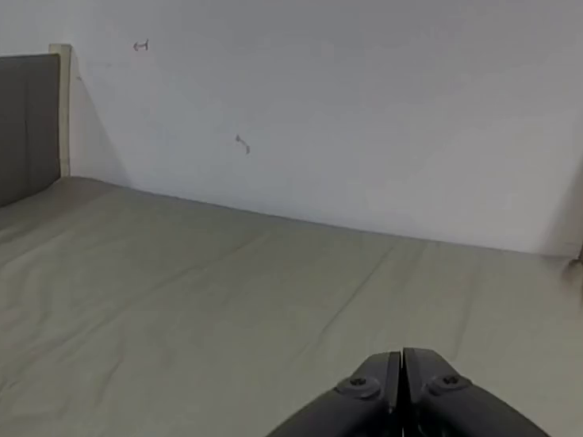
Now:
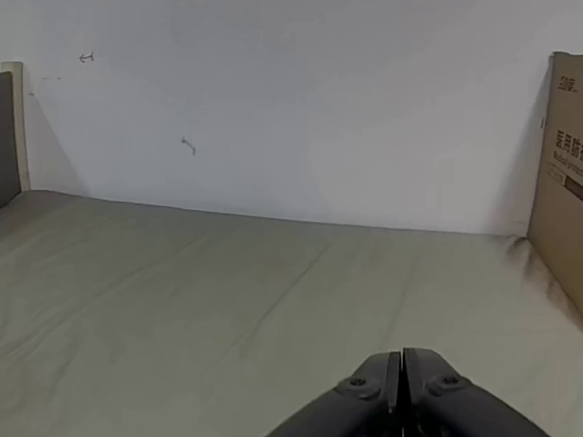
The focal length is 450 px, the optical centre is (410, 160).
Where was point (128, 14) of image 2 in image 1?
[188, 4]
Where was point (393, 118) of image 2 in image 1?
[456, 131]
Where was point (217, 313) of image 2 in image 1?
[275, 322]
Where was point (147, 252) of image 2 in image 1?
[196, 251]
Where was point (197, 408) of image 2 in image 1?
[260, 424]
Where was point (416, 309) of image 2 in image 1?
[479, 329]
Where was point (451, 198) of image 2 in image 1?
[507, 216]
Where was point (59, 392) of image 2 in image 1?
[105, 399]
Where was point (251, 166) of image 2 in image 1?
[306, 169]
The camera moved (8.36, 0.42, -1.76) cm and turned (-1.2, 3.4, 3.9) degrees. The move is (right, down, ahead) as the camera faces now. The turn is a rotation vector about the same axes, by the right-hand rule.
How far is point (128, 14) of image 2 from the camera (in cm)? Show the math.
Same point in image 1: (188, 4)
Lens distortion: too large to triangulate
Estimated depth ≈ 100.8 cm
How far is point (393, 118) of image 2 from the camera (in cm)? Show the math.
Same point in image 1: (456, 131)
Lens distortion: small
Without the rotation = (456, 131) rotated by (1.2, -3.4, -3.9) degrees = (427, 120)
Disparity in x = 427 - 393 = 34 px
Pixels from centre = 427 - 410 = 17 px
Depth = (focal length × move right - pixels from centre × move ahead) / disparity = (450 × 8.36 - 17 × (-1.76)) / 34 = (3762 - (-29.92)) / 34 = 3791.92 / 34 = 111.5 cm
